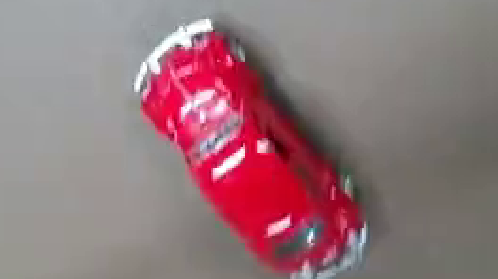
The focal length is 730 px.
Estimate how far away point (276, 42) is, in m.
0.30
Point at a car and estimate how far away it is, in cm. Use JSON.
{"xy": [283, 198], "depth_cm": 29.1}
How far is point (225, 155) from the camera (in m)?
0.29
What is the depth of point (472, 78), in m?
0.29
